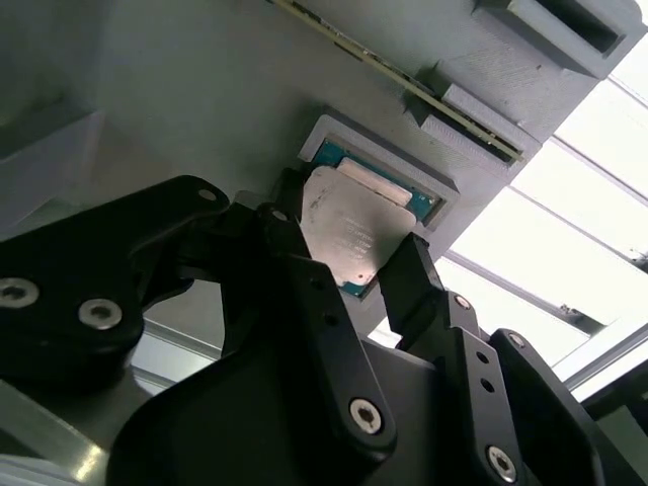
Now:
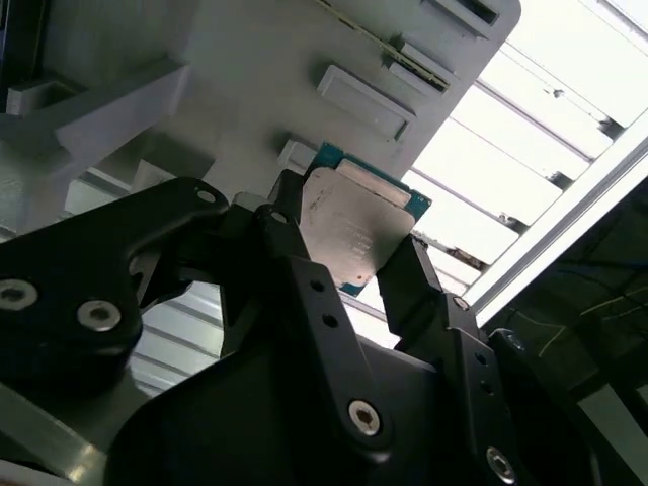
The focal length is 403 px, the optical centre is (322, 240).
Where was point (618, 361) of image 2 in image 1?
[638, 385]
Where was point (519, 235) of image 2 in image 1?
[590, 334]
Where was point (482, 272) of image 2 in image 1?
hidden
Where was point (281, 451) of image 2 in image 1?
on the gripper
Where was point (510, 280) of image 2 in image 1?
[572, 388]
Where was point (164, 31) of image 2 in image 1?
[55, 62]
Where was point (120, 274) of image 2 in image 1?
on the gripper
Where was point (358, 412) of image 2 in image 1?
on the gripper
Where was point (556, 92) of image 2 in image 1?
out of view
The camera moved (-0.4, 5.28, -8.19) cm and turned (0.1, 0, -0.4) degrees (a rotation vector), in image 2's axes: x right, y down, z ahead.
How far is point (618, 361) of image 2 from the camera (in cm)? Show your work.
In image 1: (638, 385)
Lens distortion: small
Without the rotation = (638, 385) rotated by (-0.1, 0, 0.4) degrees = (637, 388)
Parallax in y = 388 - 361 = 27 px
Pixels from centre = 388 - 240 = 148 px
Depth = (focal length × move down - pixels from centre × move ahead) / parallax = (403 × 5.28 - 148 × (-8.19)) / 27 = (2127.84 - (-1212.12)) / 27 = 3339.96 / 27 = 123.7 cm
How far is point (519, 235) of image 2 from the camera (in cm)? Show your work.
In image 1: (590, 334)
Lens distortion: small
Without the rotation = (590, 334) rotated by (-0.1, 0, 0.4) degrees = (589, 337)
Parallax in y = 337 - 235 = 102 px
Pixels from centre = 337 - 240 = 97 px
Depth = (focal length × move down - pixels from centre × move ahead) / parallax = (403 × 5.28 - 97 × (-8.19)) / 102 = (2127.84 - (-794.43)) / 102 = 2922.27 / 102 = 28.6 cm
